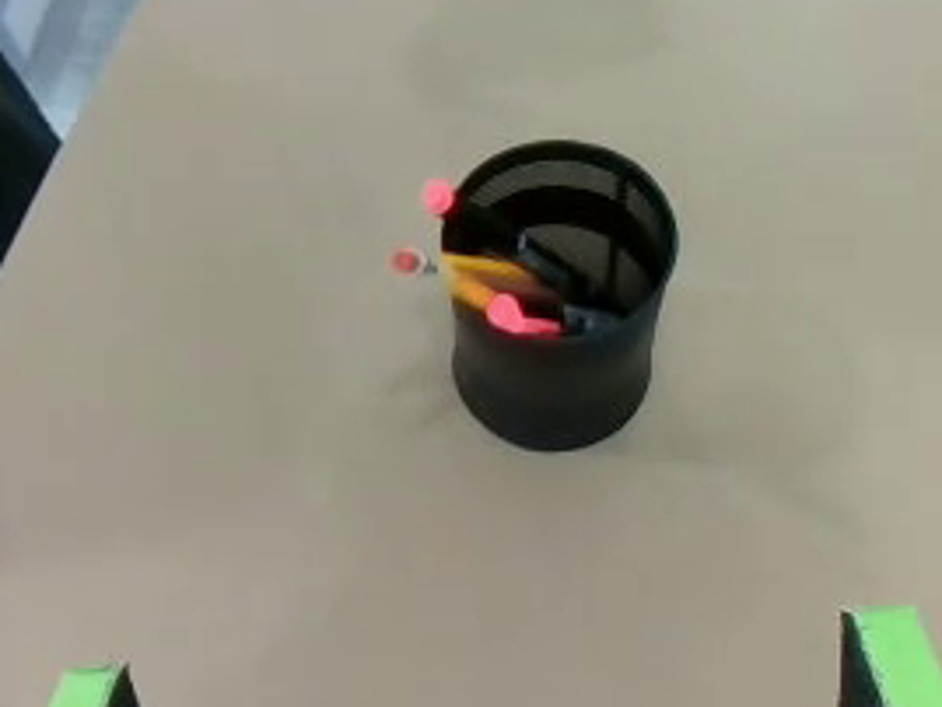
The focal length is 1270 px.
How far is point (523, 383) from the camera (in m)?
0.454
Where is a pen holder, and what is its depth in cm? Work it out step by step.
Location: (597, 229)
Edges: (560, 141), (560, 449)
Size in the image = 449 - 141 = 308 px
True size ~ 12.1 cm
Distance from the camera = focal length * true size / size in the image = 1270 * 12.1 / 308 = 49.9 cm
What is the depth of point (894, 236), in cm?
55.2
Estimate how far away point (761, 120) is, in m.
0.582
